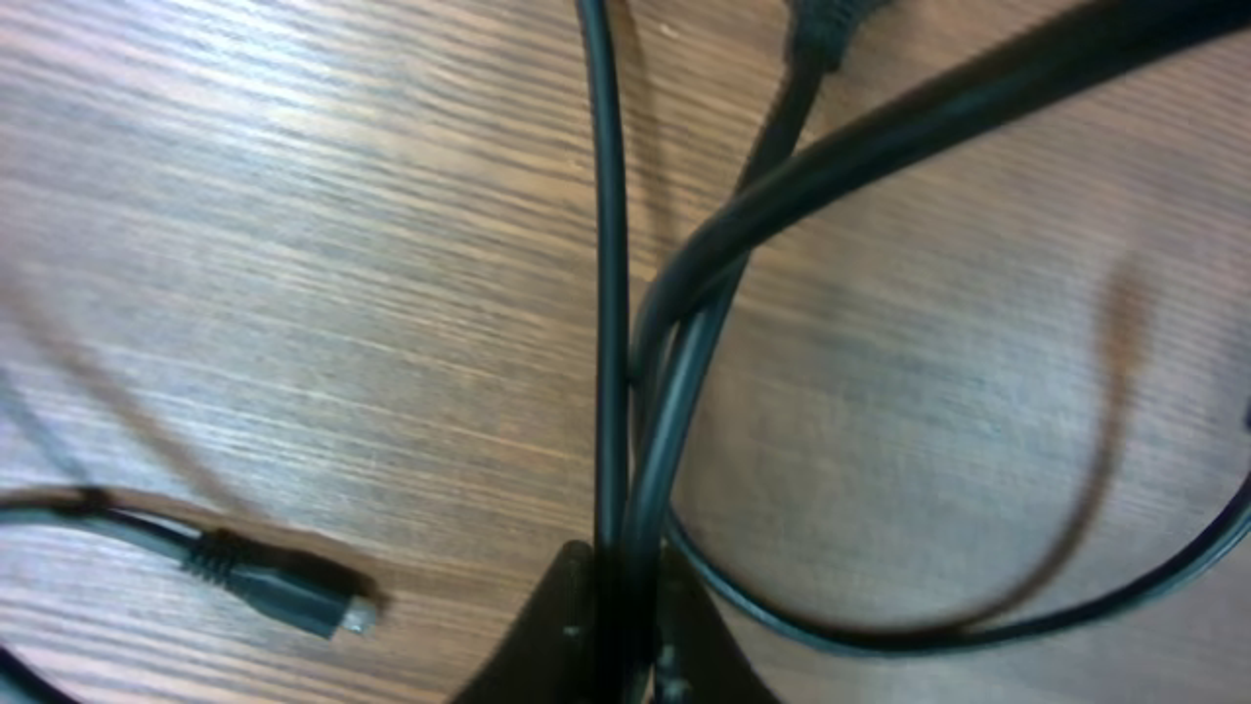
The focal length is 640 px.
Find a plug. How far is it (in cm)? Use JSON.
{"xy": [309, 593], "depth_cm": 15.2}
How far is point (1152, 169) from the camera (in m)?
0.142
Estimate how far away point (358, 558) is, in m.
0.155
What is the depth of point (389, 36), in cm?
12.6
